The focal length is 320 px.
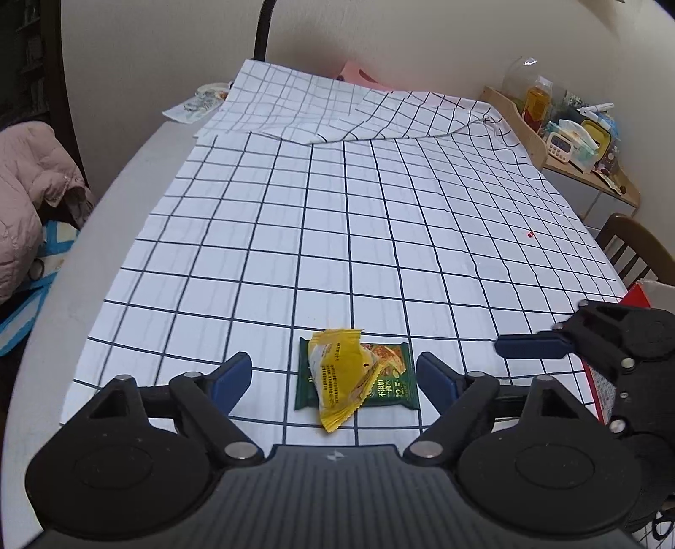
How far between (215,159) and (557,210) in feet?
1.921

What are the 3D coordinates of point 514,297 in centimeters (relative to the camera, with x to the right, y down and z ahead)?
(19.4, 1.7, 30.2)

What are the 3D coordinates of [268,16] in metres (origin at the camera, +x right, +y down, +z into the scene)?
(-0.131, -0.525, 0.453)

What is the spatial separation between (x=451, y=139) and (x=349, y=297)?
48.7 centimetres

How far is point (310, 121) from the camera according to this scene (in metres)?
0.478

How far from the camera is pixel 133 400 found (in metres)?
0.073

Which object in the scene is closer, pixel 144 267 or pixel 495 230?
pixel 144 267

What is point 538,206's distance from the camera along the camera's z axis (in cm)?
46.1

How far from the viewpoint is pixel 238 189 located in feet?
1.122

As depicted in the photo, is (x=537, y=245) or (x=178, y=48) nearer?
(x=537, y=245)

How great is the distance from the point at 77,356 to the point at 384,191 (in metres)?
0.377

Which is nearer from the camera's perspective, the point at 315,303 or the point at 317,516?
the point at 317,516

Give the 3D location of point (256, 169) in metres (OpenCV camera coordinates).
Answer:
(-0.100, -0.143, 0.377)

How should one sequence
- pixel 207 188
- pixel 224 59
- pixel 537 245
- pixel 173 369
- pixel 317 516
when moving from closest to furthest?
pixel 317 516
pixel 173 369
pixel 207 188
pixel 537 245
pixel 224 59

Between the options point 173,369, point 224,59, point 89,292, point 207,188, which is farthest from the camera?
point 224,59

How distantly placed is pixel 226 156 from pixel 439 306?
1.073ft

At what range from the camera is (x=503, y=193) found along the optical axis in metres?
0.457

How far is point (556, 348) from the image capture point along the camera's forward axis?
0.522 feet

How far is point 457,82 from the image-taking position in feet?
2.370

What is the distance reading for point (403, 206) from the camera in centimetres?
37.1

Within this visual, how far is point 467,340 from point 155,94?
3.010 feet

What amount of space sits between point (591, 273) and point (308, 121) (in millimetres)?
519

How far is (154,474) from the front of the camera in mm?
45
